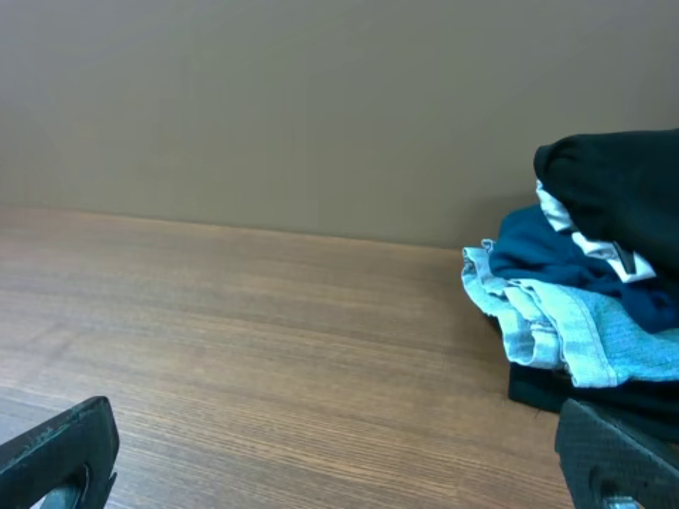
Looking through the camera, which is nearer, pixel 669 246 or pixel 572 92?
pixel 669 246

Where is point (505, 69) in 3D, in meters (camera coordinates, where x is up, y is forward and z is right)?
(0.206, 0.505, 0.185)

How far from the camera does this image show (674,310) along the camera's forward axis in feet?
1.103

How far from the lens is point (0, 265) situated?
0.591 meters

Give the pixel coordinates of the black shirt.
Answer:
(669, 178)

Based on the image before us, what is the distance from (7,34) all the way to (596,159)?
0.775 m

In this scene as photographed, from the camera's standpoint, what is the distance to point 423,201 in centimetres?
60.3

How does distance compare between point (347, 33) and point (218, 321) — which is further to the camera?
point (347, 33)

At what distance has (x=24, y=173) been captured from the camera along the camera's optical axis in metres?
0.764

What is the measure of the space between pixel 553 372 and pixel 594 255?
0.103 metres

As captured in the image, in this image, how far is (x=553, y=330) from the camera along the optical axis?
0.346 metres

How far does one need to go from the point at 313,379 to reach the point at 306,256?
0.779ft

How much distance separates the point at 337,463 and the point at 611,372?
208mm

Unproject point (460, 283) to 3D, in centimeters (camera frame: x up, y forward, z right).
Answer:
(-3.4, 53.3, 14.1)

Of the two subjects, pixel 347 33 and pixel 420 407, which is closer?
pixel 420 407

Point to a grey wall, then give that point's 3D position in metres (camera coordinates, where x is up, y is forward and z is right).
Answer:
(252, 98), at (0.204, 0.599, -0.113)

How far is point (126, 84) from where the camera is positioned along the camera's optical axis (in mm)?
638

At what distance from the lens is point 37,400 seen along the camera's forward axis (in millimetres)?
368

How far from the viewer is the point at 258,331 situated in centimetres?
45.2
